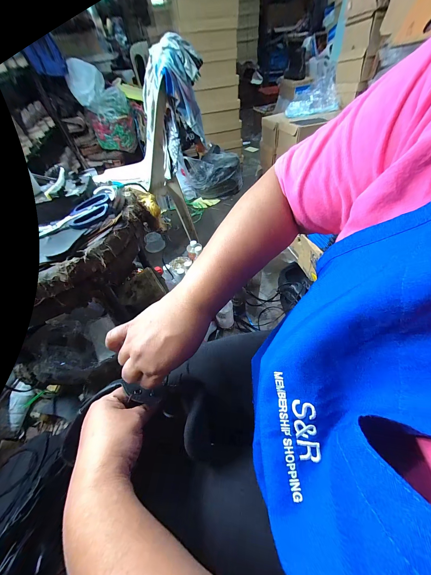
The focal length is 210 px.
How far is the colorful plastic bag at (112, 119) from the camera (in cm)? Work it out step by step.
Edge pixels: (109, 86), (132, 153)
True span ≈ 44.7 cm
Span in the image = √((132 - 109)² + (153 - 86)²) = 71 px
Distance from the camera = focal length · true span / span in the image = 210 · 44.7 / 71 = 132.2 cm
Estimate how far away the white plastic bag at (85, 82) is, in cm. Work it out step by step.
Edge pixels: (85, 61), (85, 107)
True span ≈ 26.7 cm
Span in the image = 107 - 61 = 46 px
Distance from the camera = focal length · true span / span in the image = 210 · 26.7 / 46 = 121.9 cm
